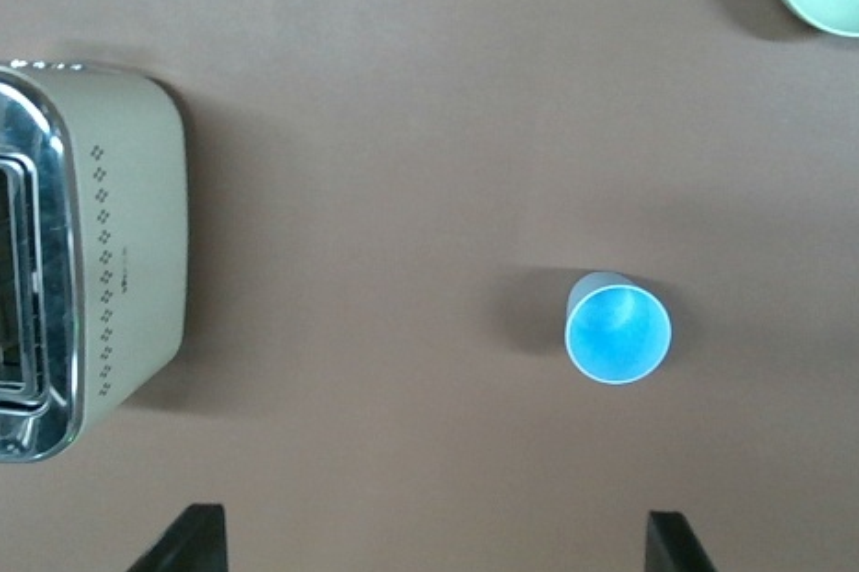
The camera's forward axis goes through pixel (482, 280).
Operator: Using a camera-centered coordinate system with x right, y down, z forward, where is the blue cup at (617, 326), in centimeters?
Robot: (11.1, 3.8, 58.9)
Operator: where's the toaster relative to the fingertips? xyz in centimeters, axes x right, y down, z forward
Robot: (-24.0, -12.7, 24.1)
